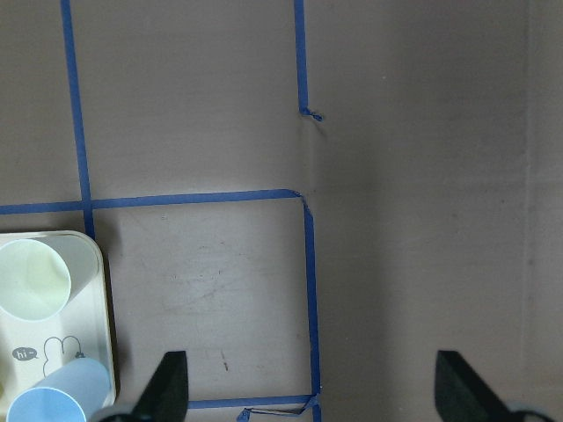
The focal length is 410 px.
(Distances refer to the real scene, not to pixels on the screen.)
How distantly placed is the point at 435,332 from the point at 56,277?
1.416 ft

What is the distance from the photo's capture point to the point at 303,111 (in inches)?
17.11

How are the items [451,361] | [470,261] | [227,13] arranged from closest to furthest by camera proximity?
[451,361], [227,13], [470,261]

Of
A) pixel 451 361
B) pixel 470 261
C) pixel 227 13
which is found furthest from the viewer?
pixel 470 261

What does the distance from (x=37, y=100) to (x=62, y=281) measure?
19.8 cm

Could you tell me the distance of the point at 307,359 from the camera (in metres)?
0.468

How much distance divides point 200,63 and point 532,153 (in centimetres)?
36.9

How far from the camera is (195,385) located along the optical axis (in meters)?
0.472

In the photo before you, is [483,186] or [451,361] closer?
[451,361]

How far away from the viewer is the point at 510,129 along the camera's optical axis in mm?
438

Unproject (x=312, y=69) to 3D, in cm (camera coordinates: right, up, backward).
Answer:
(3.1, 15.1, -42.9)

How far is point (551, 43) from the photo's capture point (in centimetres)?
42.7

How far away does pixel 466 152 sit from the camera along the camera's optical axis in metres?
0.440

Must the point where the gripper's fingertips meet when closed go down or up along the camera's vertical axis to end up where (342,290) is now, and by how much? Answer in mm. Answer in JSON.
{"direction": "down", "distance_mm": 30}

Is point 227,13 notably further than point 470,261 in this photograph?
No

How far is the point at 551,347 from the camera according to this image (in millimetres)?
467

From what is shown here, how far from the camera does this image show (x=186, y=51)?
16.82 inches

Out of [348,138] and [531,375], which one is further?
[531,375]

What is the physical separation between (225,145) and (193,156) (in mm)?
37

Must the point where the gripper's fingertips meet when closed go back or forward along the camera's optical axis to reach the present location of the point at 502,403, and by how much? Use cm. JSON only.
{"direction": "back", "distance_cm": 4.7}

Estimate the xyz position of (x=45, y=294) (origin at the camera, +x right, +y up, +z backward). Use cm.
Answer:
(-25.3, -8.7, -43.2)

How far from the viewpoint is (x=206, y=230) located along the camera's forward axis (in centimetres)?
45.0

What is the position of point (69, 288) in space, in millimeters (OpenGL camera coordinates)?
(-200, -71, -382)

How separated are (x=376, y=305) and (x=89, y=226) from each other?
13.09 inches

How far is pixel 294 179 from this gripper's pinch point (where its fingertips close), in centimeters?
29.8

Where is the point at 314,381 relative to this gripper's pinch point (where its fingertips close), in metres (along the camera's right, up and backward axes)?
(0.023, -0.138, -0.311)

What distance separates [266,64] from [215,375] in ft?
1.153
